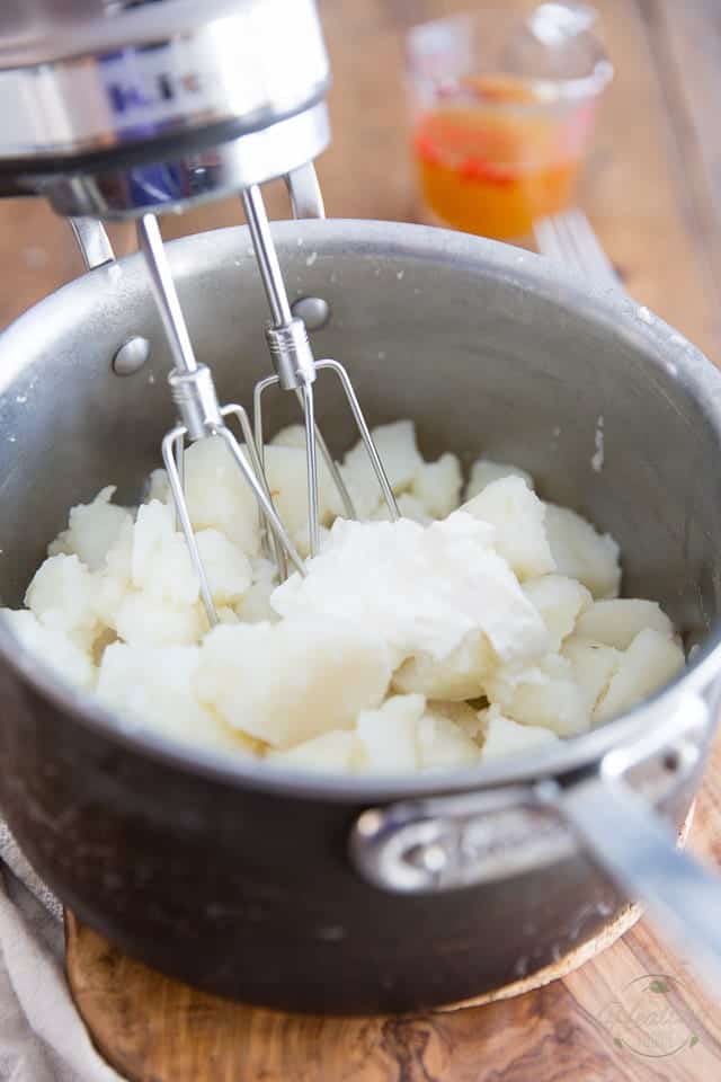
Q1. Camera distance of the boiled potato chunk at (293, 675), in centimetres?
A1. It's about 52.1 centimetres away.

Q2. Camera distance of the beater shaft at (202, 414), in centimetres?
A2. It's about 53.5 centimetres away.

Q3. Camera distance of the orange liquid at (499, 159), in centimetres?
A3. It's about 85.1 centimetres away.

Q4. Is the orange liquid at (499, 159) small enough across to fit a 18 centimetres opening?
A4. yes

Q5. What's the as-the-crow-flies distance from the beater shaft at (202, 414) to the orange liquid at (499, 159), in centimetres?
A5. I'd say 36.7 centimetres.

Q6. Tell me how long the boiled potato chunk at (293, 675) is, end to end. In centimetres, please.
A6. My estimate is 5.8 centimetres.

